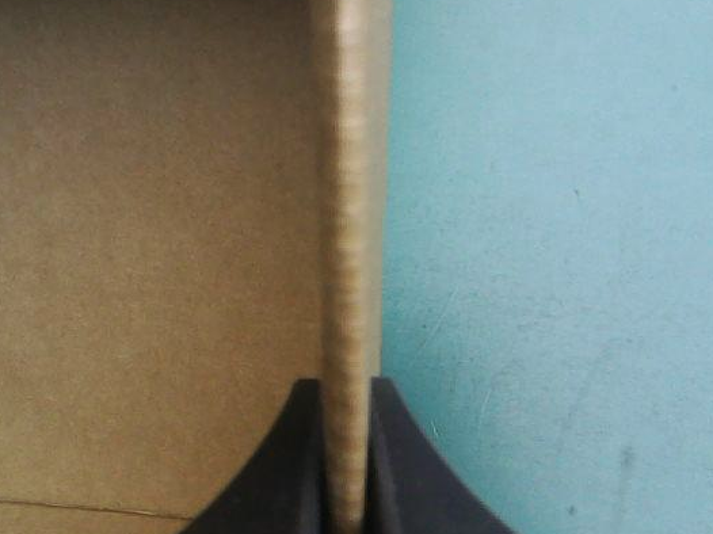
Question: Estimate the camera's range to point (569, 262). Roughly is fine. Say it as you would aloud.
Answer: thirty-eight centimetres

Question: how far point (694, 258) from point (569, 262)
Roughly is fine. Say it as you would aloud.
Answer: six centimetres

Question: Could you check which is nearer to the camera, point (658, 283) or point (422, 107)?
Answer: point (658, 283)

Question: I want to know how far point (499, 110) is from point (422, 107). Roughly is fine. Say it as you would aloud.
Answer: five centimetres

Question: So how far away from us is point (694, 258) in this picture? Roughly is fine. Say it as you would aloud.
Answer: thirty-seven centimetres

Question: Along the viewing direction, how far away is point (499, 110)? Roughly is fine. Say it as you would aloud.
Answer: forty-one centimetres

